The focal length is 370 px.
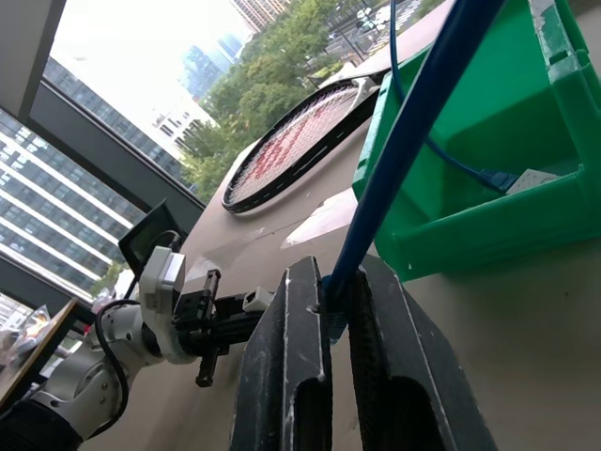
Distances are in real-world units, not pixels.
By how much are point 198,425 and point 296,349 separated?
30.8 cm

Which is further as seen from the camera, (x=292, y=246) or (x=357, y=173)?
(x=292, y=246)

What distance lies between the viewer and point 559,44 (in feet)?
0.524

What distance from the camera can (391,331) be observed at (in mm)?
66

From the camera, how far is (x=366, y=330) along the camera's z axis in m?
0.069

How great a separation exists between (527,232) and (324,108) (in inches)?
20.33

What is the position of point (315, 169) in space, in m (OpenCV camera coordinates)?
(0.028, -0.079, 0.527)

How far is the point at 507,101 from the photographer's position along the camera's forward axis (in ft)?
0.910

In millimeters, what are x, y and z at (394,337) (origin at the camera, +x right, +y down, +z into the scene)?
(17, 20, 65)

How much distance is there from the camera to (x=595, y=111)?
0.473 ft

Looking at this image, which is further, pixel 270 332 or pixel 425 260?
pixel 425 260

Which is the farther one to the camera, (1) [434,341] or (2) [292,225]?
(2) [292,225]

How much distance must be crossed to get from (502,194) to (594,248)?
0.064 meters

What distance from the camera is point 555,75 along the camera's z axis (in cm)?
14.9

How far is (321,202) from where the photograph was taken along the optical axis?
1.435 ft

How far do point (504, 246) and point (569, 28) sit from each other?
0.395 ft

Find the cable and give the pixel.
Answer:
[414,121]

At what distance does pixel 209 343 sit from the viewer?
0.328 m
